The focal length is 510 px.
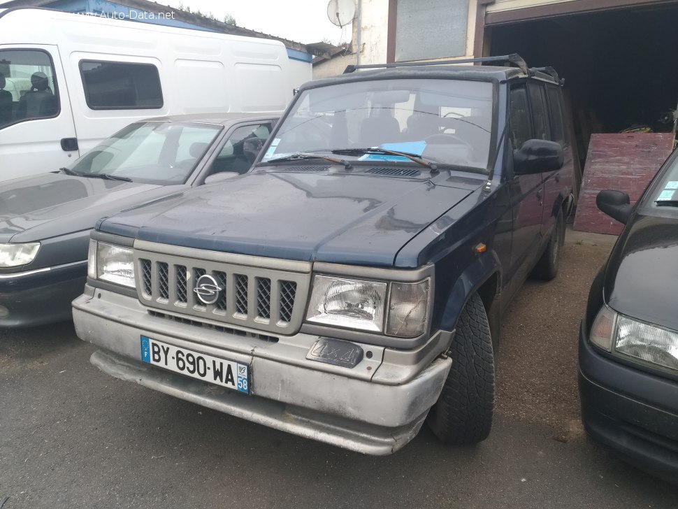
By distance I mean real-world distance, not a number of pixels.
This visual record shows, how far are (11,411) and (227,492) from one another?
1.48 m

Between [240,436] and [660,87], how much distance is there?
13.0 m

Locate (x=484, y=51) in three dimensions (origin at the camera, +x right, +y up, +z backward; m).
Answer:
(2.24, 3.12, -7.88)

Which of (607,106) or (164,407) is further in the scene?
(607,106)

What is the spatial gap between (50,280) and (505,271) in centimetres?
284

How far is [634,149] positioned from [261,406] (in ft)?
20.7

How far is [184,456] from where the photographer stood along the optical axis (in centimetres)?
247

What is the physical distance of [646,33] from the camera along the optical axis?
36.0 ft

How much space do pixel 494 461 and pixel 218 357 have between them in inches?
55.0

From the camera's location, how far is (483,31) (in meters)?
7.68

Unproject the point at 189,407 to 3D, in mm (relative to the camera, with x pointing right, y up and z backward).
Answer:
(-834, -858, -2867)

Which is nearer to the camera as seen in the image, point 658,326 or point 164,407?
point 658,326

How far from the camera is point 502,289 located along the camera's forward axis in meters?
2.84

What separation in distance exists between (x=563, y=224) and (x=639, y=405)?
352 cm

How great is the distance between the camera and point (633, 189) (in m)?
6.58

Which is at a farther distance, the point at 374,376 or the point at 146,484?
the point at 146,484

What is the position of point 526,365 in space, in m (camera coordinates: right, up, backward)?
(1.22, -0.72, -3.34)

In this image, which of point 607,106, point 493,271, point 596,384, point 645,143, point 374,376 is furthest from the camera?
point 607,106

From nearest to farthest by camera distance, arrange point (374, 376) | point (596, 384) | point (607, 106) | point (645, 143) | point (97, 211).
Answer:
point (374, 376), point (596, 384), point (97, 211), point (645, 143), point (607, 106)

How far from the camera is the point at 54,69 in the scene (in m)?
5.67

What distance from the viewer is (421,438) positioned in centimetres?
260

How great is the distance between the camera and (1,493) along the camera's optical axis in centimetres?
222

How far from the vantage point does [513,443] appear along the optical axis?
256cm
